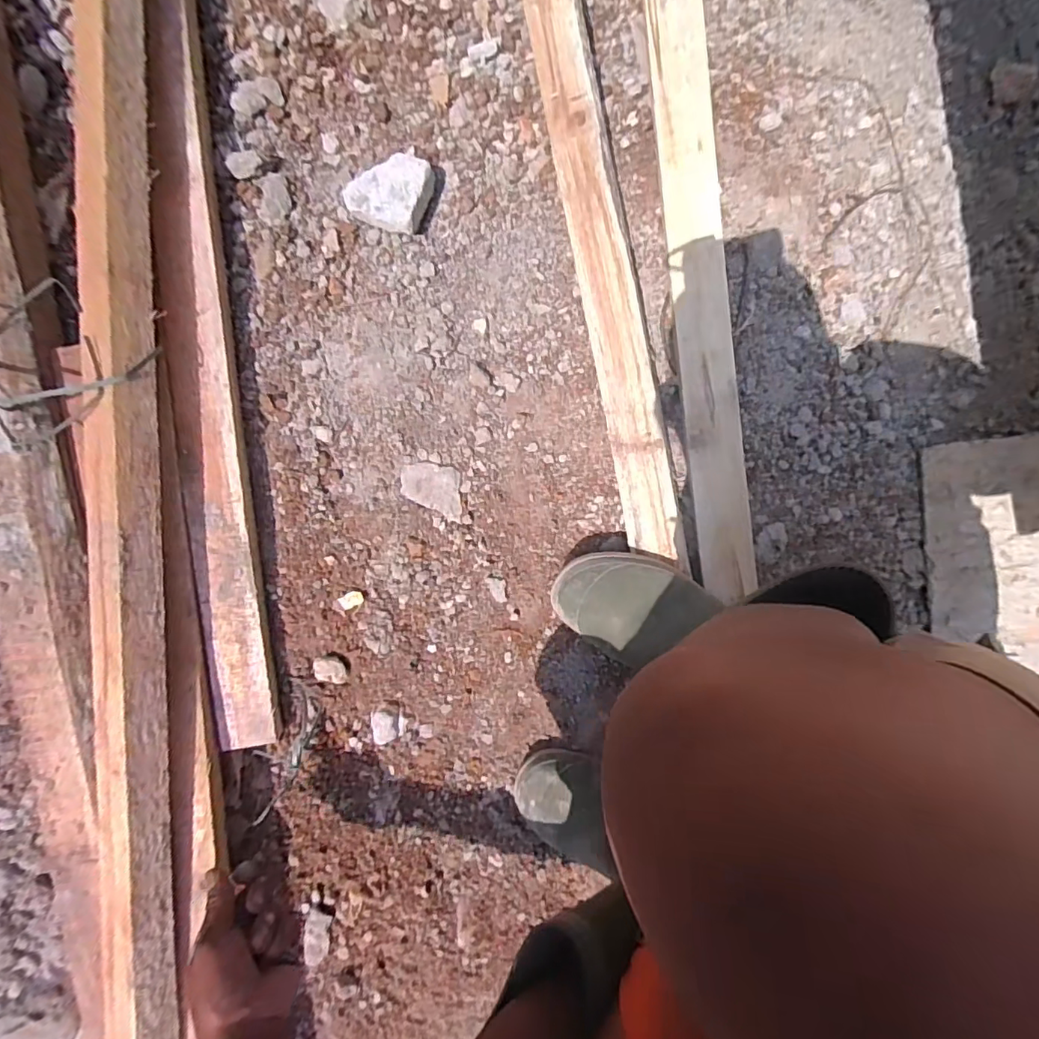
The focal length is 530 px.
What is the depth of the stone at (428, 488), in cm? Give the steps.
Endpoints: (400, 493), (461, 493)
Physical span ≈ 6.8 cm
Apparent span = 461 - 400 = 61 px
Depth = focal length · physical span / apparent span = 530 · 6.8 / 61 = 59.1 cm
